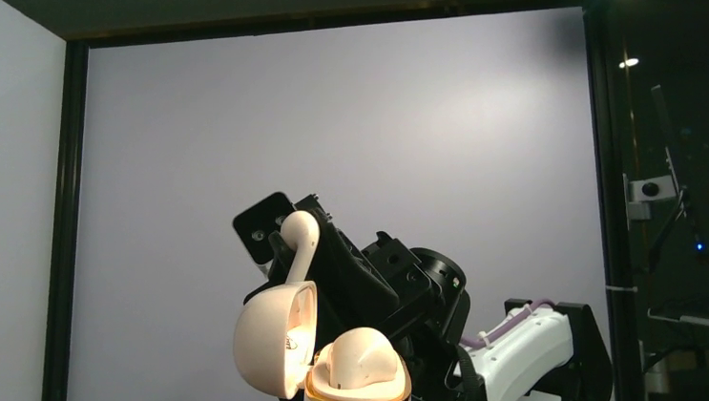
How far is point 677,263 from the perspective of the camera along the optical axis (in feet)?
2.147

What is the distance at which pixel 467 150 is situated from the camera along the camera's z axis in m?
0.750

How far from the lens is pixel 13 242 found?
709 mm

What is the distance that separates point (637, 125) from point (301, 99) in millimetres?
587

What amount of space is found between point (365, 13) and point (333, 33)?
3.618 feet

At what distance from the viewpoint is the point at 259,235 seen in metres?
0.264

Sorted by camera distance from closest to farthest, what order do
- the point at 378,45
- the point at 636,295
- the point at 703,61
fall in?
the point at 636,295
the point at 378,45
the point at 703,61

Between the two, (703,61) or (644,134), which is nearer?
(644,134)

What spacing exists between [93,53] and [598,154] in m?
1.001

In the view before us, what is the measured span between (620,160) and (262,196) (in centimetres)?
62.5

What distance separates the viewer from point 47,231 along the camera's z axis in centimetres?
77.7

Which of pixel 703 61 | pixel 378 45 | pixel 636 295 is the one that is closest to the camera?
pixel 636 295

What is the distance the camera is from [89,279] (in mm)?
800

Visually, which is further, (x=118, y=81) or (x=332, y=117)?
(x=118, y=81)

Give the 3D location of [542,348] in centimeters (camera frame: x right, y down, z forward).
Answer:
(18.4, 14.5, 40.2)

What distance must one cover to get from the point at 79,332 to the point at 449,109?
822 millimetres

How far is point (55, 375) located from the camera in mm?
760

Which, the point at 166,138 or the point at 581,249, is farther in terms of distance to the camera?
the point at 166,138

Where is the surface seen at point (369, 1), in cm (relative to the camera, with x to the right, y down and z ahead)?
(6.5, -84.2, 176.2)

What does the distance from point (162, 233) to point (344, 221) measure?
1.156 feet

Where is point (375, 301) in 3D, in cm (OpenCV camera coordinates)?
(1.0, 4.8, 19.6)

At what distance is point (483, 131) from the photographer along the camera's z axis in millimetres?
751

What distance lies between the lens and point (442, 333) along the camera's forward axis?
0.298 metres
